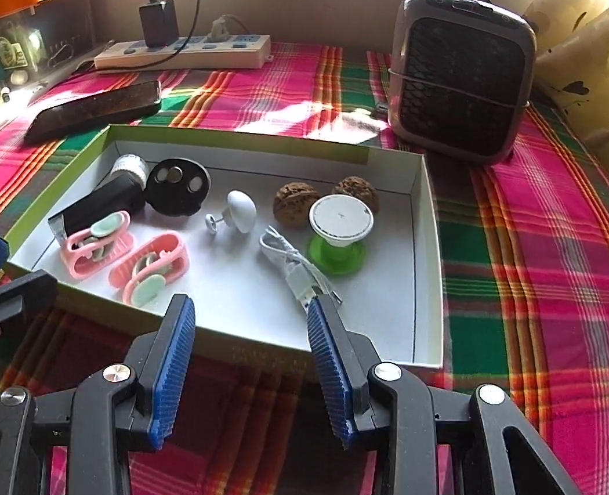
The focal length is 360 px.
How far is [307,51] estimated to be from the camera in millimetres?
453

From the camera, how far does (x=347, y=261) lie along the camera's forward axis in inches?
7.94

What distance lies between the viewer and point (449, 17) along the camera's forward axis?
0.670ft

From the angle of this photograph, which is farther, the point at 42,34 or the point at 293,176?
the point at 42,34

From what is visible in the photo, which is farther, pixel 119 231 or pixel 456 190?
pixel 456 190

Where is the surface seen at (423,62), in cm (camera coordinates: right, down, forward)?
(9.5, -13.6, 23.5)

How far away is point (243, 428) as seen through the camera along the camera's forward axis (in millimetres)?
146

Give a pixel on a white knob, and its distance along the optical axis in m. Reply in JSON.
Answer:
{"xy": [239, 212], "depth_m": 0.205}

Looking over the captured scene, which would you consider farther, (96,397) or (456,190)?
(456,190)

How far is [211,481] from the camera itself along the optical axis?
0.13 m

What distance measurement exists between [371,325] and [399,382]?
0.339 feet

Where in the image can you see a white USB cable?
(297, 267)

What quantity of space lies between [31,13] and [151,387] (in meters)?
0.62

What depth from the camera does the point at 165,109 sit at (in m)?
0.33

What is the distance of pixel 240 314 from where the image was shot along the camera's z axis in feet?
0.60

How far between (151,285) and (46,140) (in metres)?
0.25

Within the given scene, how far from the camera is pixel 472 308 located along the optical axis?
0.627ft

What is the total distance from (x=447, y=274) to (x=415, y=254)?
24mm

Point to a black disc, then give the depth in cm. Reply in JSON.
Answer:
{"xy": [177, 185], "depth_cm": 22.1}

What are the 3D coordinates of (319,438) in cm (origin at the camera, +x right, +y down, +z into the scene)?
(0.9, 8.6, 14.5)
